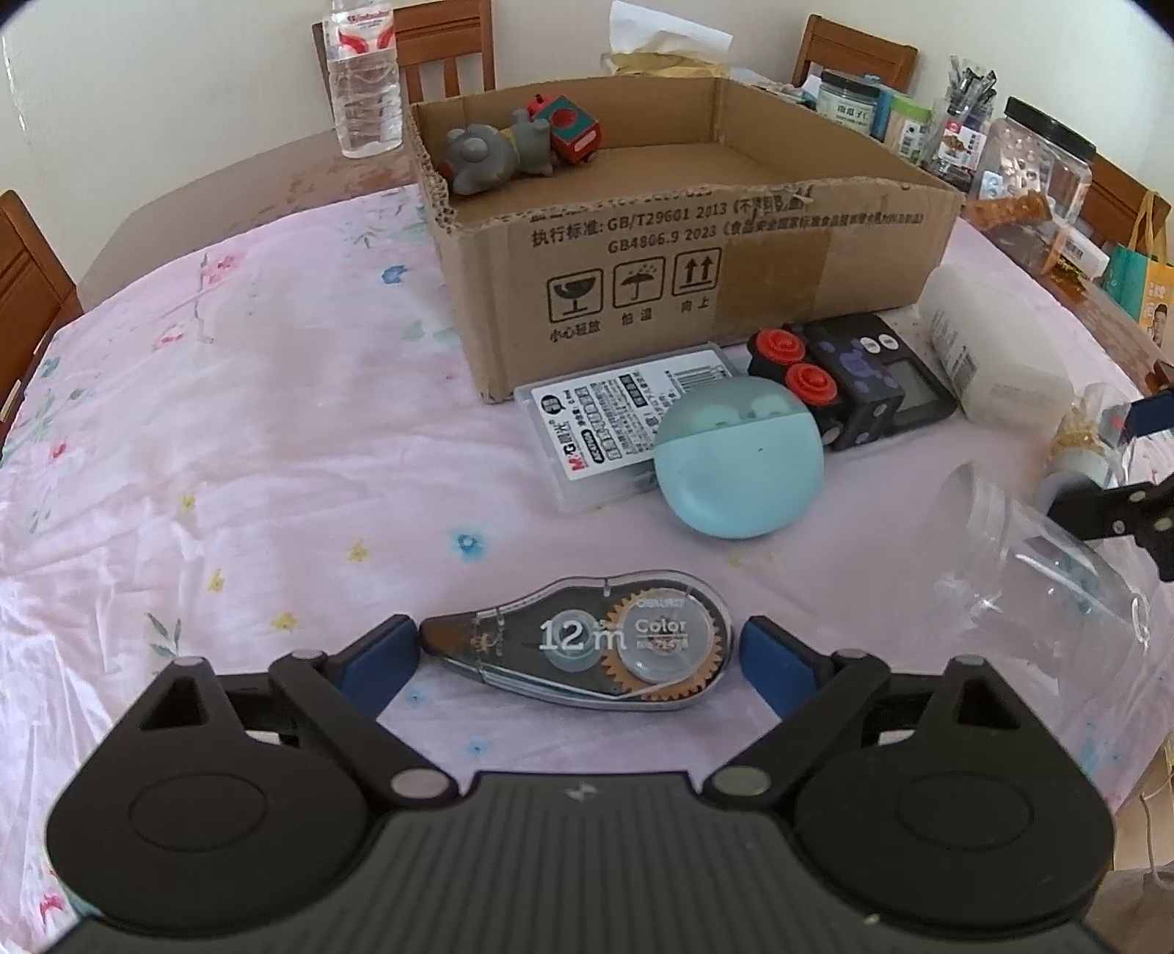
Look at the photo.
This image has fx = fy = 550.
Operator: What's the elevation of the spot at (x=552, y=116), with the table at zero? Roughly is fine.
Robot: 2 inches
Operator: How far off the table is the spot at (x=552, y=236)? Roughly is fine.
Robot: 3 inches
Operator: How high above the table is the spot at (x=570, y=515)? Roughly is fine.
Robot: 0 inches
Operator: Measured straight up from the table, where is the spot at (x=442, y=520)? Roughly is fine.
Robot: 0 inches
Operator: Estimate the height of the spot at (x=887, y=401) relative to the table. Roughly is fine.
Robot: 1 inch
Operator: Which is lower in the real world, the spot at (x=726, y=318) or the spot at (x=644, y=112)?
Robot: The spot at (x=726, y=318)
